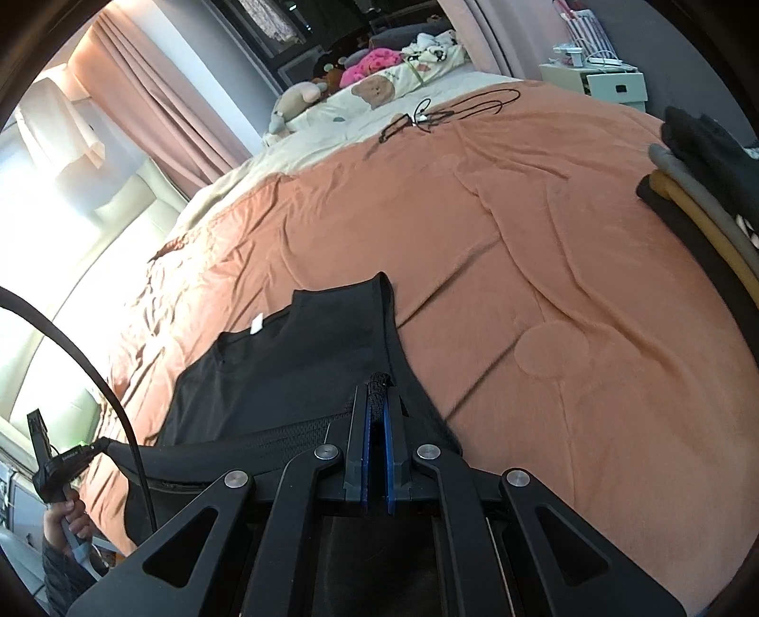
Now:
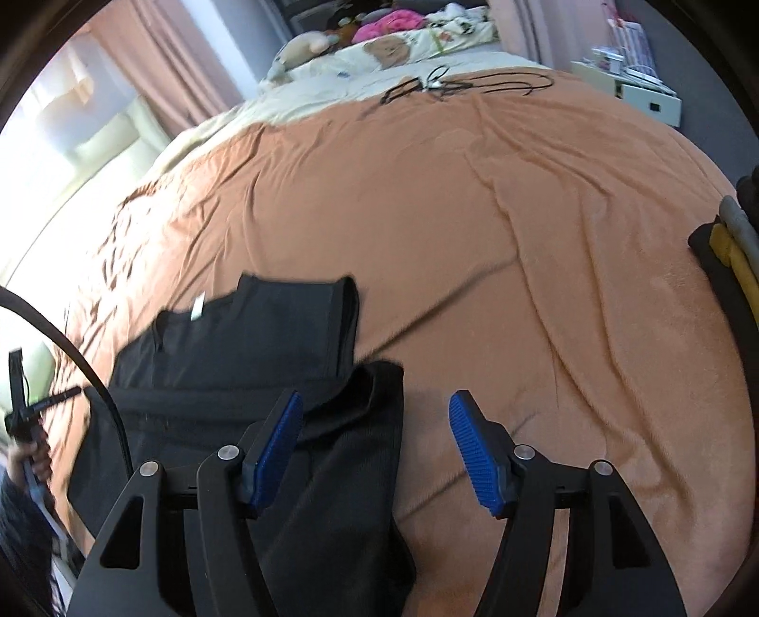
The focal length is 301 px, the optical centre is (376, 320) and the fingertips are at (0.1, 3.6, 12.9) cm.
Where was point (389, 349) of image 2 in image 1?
[417, 315]
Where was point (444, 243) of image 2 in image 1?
[446, 239]
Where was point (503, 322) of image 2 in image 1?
[495, 279]
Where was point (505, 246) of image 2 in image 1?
[491, 232]
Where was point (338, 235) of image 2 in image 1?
[367, 250]
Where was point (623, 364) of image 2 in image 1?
[586, 284]
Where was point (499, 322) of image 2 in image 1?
[492, 280]
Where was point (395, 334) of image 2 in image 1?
[420, 304]
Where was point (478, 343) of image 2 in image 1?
[480, 296]
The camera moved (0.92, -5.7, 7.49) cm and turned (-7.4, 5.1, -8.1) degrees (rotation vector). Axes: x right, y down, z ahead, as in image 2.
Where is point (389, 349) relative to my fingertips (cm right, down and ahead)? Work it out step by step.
In image 1: (417, 315)
Lens distortion: small
Without the rotation = (417, 315) rotated by (7.4, -5.1, 8.1) degrees = (393, 280)
Disparity in y = 280 - 349 = -69 px
Pixels from centre = 280 - 320 = -40 px
Depth = (focal length * move down - pixels from centre * move ahead) / disparity = (301 * (-5.7) - (-40) * 7.49) / (-69) = (-1715.7 - (-299.6)) / (-69) = -1416.1 / (-69) = 20.5 cm
Right of the camera = (x - centre x) * depth / focal length = (389 - 376) * 20.5 / 301 = 0.9 cm
Down from the camera = (y - centre y) * depth / focal length = (349 - 320) * 20.5 / 301 = 2.0 cm
From the fingertips = (right, down, depth) - fingertips = (0.9, 2.0, 20.5) - (0.1, 3.6, 12.9) = (0.8, -1.6, 7.6) cm
If I closed now, would that point be between the fingertips? no
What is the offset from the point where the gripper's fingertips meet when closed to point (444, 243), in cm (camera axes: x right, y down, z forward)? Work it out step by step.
In image 1: (446, 239)
Lens distortion: small
Without the rotation = (446, 239) rotated by (7.4, -5.1, 8.1) degrees = (434, 207)
Disparity in y = 207 - 243 = -36 px
Pixels from centre = 207 - 320 = -113 px
Depth = (focal length * move down - pixels from centre * move ahead) / disparity = (301 * (-5.7) - (-113) * 7.49) / (-36) = (-1715.7 - (-846.37)) / (-36) = -869.33 / (-36) = 24.1 cm
Right of the camera ~ 5.7 cm
Down from the camera ~ -6.4 cm
From the fingertips = (right, down, depth) - fingertips = (5.7, -6.4, 24.1) - (0.1, 3.6, 12.9) = (5.6, -10.0, 11.2) cm
If I closed now, would that point be between the fingertips? no
